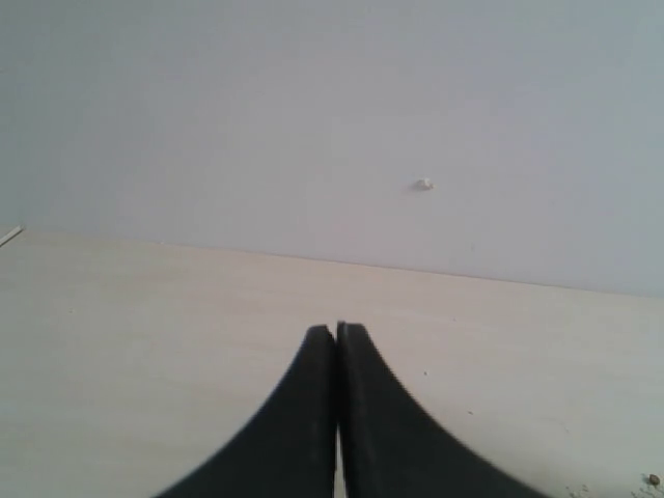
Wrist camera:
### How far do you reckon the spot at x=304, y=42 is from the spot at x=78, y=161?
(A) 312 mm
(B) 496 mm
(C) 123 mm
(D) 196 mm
(A)

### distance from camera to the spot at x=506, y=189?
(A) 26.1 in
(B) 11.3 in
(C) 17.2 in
(A)

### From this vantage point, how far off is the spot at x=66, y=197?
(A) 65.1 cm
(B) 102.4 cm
(A)

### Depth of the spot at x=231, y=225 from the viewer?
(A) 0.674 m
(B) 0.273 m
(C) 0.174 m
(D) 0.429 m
(A)

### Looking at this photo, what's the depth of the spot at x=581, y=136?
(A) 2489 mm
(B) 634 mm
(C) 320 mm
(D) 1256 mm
(B)

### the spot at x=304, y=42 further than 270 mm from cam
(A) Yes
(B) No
(A)

